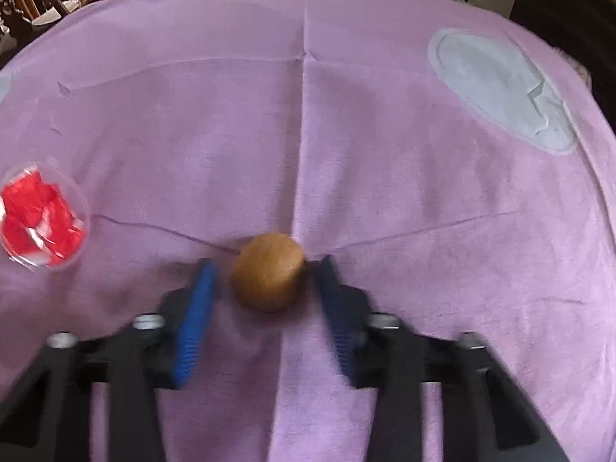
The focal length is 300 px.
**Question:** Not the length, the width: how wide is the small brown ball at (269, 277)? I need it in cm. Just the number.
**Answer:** 2.8

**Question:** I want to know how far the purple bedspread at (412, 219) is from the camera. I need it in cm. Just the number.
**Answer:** 12.6

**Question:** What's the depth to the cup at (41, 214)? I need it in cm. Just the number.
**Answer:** 11.5

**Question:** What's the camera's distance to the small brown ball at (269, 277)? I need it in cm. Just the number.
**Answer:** 10.8

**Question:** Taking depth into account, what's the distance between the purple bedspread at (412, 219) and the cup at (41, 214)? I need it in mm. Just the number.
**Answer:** 177

